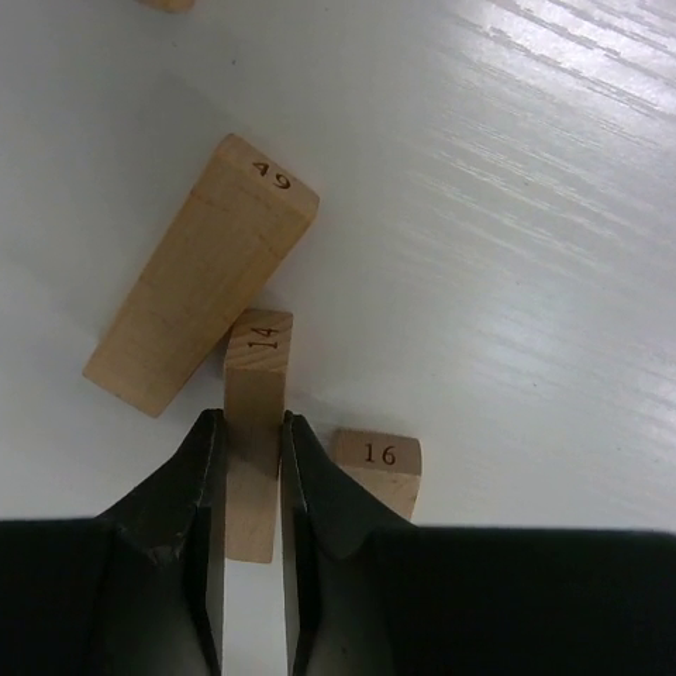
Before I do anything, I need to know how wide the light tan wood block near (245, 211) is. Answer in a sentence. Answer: Width-wise, the light tan wood block near (245, 211) comes in at 2.4 cm.
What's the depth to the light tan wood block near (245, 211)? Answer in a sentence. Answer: From the lens, the light tan wood block near (245, 211) is about 11.5 cm away.
